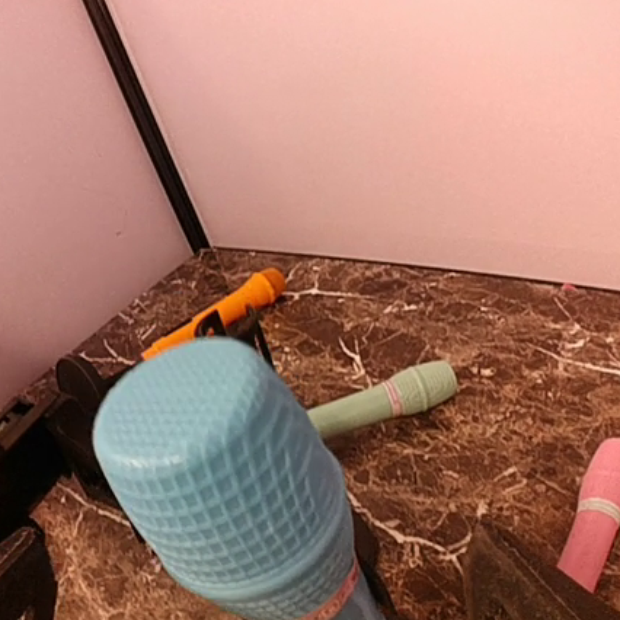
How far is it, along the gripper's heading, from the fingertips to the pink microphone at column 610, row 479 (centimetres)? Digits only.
14.3
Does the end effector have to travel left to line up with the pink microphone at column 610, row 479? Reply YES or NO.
NO
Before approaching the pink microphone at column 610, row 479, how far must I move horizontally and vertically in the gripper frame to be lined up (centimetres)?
right: 25.3; down: 14.6
